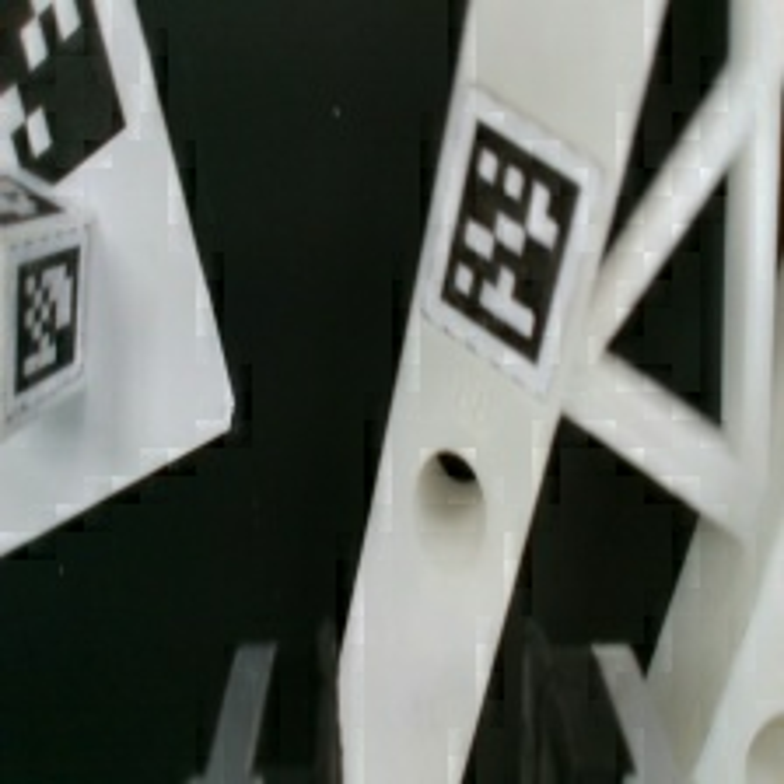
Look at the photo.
Which is the closer of the two, the block at (x=43, y=243) or the square black-and-white marker tag at (x=509, y=250)? square black-and-white marker tag
Check whether the square black-and-white marker tag at (x=509, y=250) measures more than 5 centimetres from side to side. (Y/N) N.
